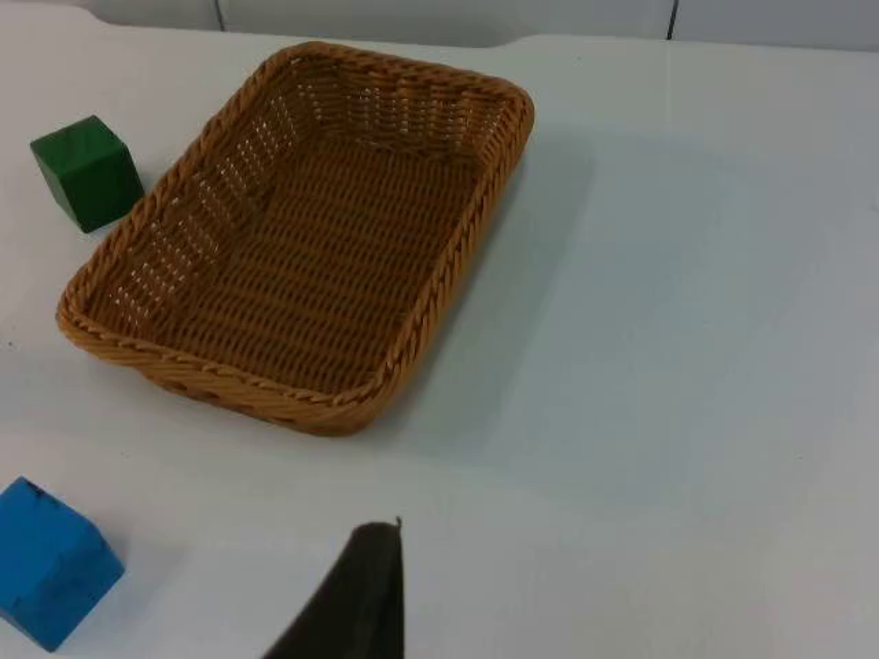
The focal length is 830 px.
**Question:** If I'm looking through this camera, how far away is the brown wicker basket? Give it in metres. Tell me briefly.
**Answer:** About 0.537 m from the camera.

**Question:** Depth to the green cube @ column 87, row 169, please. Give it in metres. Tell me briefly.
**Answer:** Estimated at 0.544 m.

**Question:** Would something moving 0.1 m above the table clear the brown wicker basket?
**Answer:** Yes.

